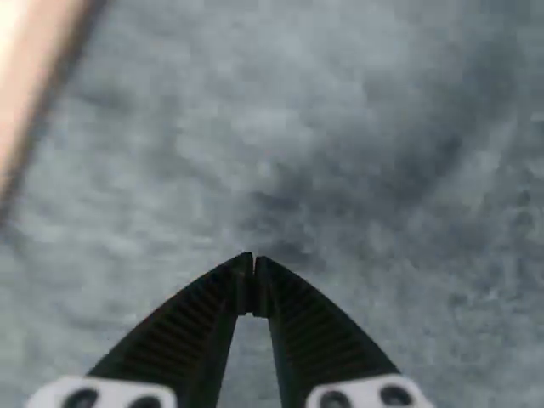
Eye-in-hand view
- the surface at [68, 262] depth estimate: 0.13 metres
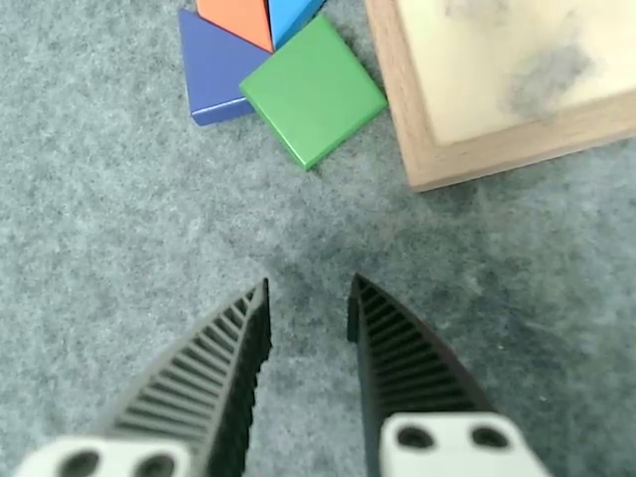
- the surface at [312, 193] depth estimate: 0.15 metres
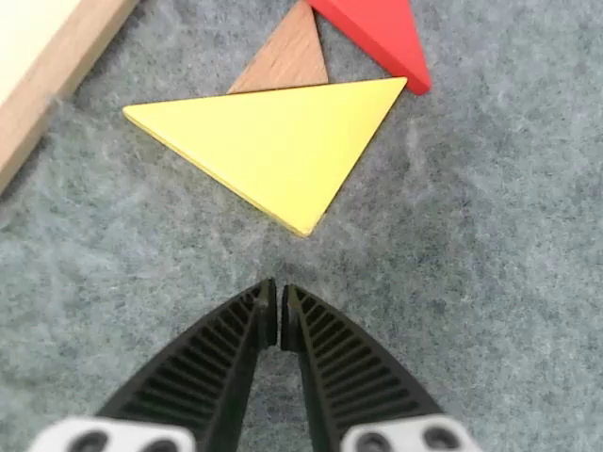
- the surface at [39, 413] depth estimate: 0.12 metres
